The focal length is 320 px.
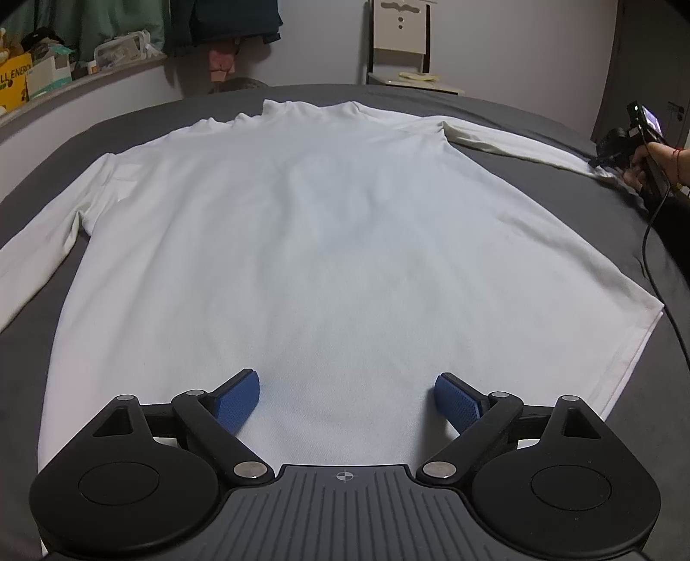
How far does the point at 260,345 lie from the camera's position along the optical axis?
6.29 inches

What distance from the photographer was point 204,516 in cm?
4.4

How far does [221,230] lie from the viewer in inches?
8.90

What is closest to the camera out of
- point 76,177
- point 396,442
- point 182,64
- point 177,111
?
point 396,442

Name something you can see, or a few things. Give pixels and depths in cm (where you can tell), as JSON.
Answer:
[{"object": "black cable", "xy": [644, 246]}, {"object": "cluttered shelf", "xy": [48, 74]}, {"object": "white long-sleeved shirt", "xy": [302, 242], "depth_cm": 21.8}]

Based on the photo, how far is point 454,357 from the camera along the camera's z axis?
157 mm

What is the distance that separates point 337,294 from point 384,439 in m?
0.09

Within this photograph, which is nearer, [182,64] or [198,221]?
[198,221]

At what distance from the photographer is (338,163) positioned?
0.998 feet

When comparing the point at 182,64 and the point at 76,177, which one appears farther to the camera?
the point at 182,64

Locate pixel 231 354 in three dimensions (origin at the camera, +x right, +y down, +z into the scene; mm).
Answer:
(-56, 28, 156)

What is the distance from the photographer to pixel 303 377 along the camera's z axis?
0.492ft

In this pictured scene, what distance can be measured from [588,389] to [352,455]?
141 mm

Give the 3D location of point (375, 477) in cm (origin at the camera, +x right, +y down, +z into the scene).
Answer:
(0.7, 3.6, 5.9)

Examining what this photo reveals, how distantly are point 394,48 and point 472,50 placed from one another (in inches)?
21.79

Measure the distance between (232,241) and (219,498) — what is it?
191 millimetres

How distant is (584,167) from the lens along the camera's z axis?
0.42 meters

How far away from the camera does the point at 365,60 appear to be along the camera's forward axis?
1.53 m
